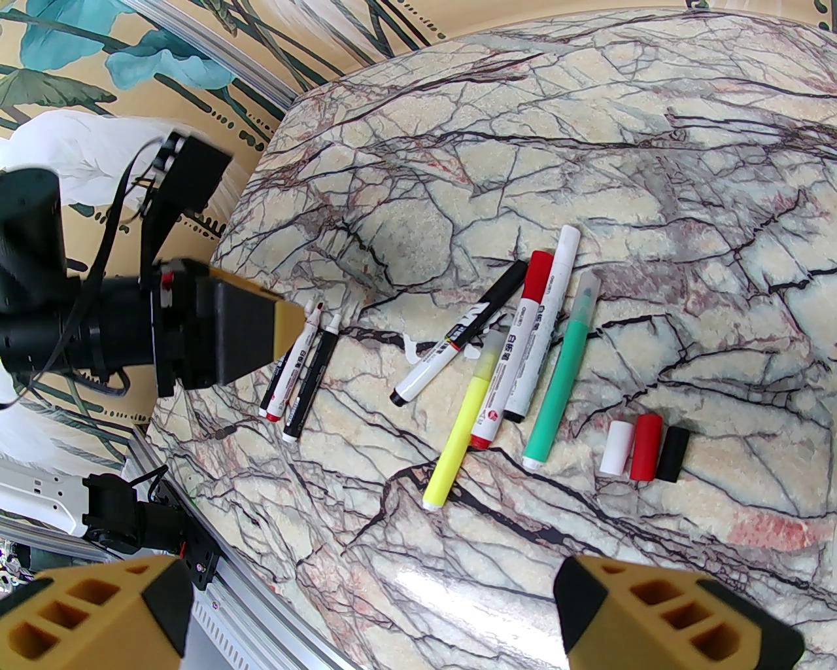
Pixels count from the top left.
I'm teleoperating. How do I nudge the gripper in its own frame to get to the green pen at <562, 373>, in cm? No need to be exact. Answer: 11 cm right, then 5 cm down, then 16 cm forward
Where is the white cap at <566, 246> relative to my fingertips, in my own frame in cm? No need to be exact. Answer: 13 cm right, then 1 cm up, then 22 cm forward
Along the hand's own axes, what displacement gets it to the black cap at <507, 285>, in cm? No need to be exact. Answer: 9 cm right, then 2 cm down, then 24 cm forward
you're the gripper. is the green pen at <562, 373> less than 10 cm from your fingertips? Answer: no
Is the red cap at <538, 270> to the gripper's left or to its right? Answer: right
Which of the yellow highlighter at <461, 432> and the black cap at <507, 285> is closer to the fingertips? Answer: the yellow highlighter
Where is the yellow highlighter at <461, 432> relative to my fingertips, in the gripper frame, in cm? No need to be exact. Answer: 5 cm right, then 11 cm down, then 17 cm forward
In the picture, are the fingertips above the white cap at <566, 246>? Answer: no
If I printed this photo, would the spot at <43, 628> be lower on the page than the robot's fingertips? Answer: yes
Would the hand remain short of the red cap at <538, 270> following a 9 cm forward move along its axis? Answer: yes
